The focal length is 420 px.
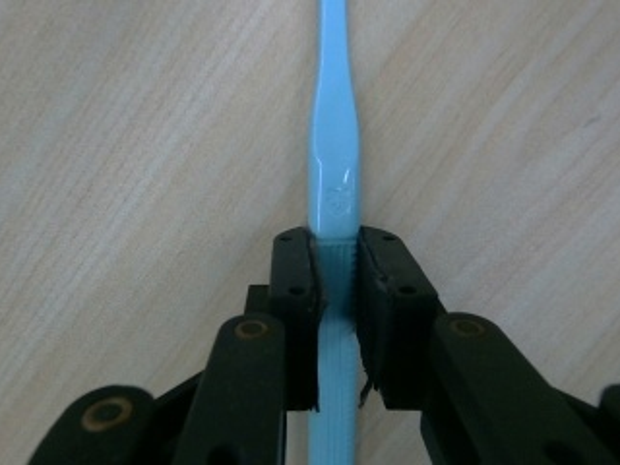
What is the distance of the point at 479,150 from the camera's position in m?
0.108

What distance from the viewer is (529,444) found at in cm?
4.8

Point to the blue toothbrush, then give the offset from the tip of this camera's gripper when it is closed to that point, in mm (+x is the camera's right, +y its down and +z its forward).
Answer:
(332,175), offset (-2, -19, -26)

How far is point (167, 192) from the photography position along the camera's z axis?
0.107 m

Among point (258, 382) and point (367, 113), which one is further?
point (367, 113)

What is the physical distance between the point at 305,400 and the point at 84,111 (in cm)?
8.6

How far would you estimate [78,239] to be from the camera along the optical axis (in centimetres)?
10.8

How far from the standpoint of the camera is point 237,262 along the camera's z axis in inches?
4.34

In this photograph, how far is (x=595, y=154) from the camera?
109 mm

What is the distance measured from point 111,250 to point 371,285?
2.73 inches

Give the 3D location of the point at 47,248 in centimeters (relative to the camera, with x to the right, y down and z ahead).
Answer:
(-6.9, 0.4, 10.8)

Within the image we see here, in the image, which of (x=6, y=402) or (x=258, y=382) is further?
(x=6, y=402)

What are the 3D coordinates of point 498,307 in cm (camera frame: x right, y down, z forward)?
(5.1, 2.0, 11.5)

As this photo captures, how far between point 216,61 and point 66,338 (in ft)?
0.273

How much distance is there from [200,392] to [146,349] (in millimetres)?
66

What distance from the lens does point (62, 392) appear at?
11.4 centimetres

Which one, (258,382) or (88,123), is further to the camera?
(88,123)

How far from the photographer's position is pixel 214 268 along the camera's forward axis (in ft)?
0.362
